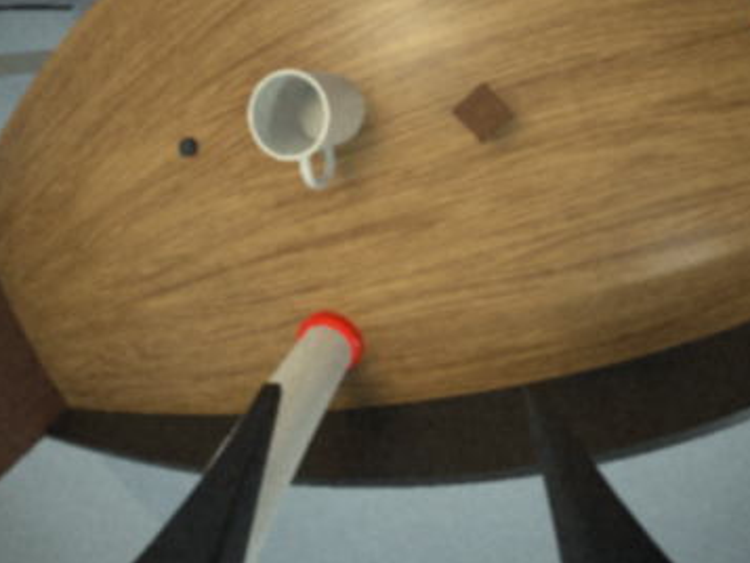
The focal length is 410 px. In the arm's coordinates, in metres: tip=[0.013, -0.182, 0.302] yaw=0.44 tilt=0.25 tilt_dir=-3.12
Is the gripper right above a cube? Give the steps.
Cube: pixel (484, 112)
Where the gripper would land: (475, 166)
Offset right in the image ≈ 0.008 m
Offset up in the image ≈ 0.058 m
Image right, in the arm's axes = (cos(yaw), sin(yaw)) = (cos(0.44), sin(0.44)) = (0.905, 0.426)
Image up, in the arm's axes = (-sin(yaw), cos(yaw)) = (-0.426, 0.905)
Move = offset right * image right + offset up * image up = 0.008 * (0.905, 0.426) + 0.058 * (-0.426, 0.905) = (-0.017, 0.056) m
New position = tip + move = (0.013, -0.182) + (-0.017, 0.056) = (-0.004, -0.126) m
Length of the move = sqrt((-0.017)^2 + 0.056^2) = 0.059 m
Lined up (within 0.02 m)? 0.059 >= 0.02, so no
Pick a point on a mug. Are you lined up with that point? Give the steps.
Mug: pixel (301, 116)
Where the gripper would land: (475, 166)
Offset right in the image ≈ -0.190 m
Offset up in the image ≈ 0.052 m
Image right, in the arm's axes = (cos(yaw), sin(yaw)) = (cos(0.44), sin(0.44)) = (0.905, 0.426)
Image up, in the arm's axes = (-sin(yaw), cos(yaw)) = (-0.426, 0.905)
Move = offset right * image right + offset up * image up = -0.190 * (0.905, 0.426) + 0.052 * (-0.426, 0.905) = (-0.194, -0.034) m
New position = tip + move = (0.013, -0.182) + (-0.194, -0.034) = (-0.181, -0.216) m
Length of the move = sqrt((-0.194)^2 + (-0.034)^2) = 0.197 m
Lined up (within 0.02 m)? 0.197 >= 0.02, so no
